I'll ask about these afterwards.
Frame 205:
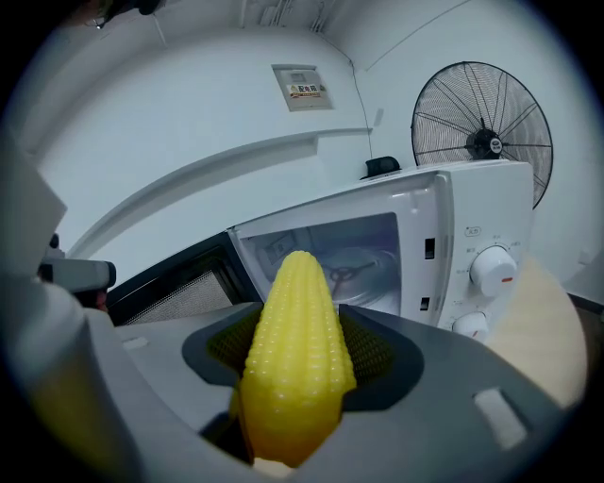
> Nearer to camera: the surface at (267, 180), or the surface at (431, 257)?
the surface at (431, 257)
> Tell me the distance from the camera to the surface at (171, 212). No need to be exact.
84 centimetres
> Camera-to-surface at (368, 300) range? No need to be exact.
24 centimetres
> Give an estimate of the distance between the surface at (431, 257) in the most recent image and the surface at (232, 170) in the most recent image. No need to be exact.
120 centimetres
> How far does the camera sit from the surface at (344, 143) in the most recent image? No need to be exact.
111 centimetres
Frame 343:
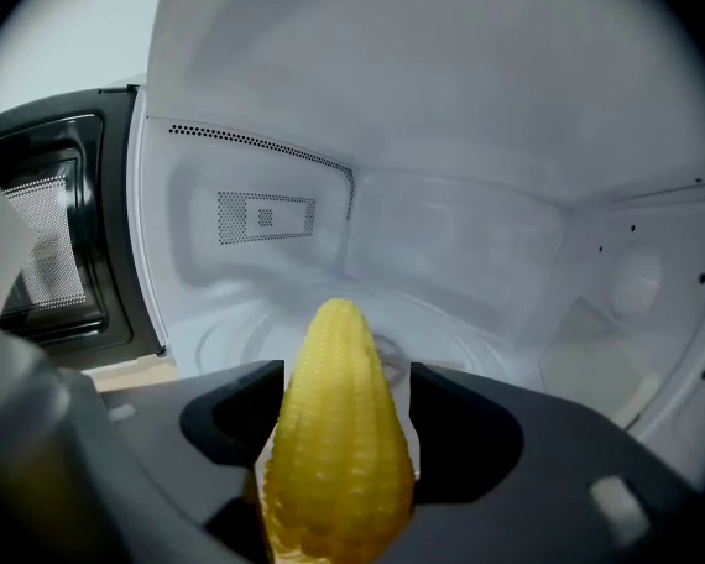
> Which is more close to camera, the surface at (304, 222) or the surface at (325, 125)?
the surface at (325, 125)
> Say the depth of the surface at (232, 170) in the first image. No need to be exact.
96 centimetres
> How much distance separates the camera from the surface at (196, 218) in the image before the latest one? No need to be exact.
92 centimetres
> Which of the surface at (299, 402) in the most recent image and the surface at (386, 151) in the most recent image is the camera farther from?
the surface at (386, 151) in the most recent image
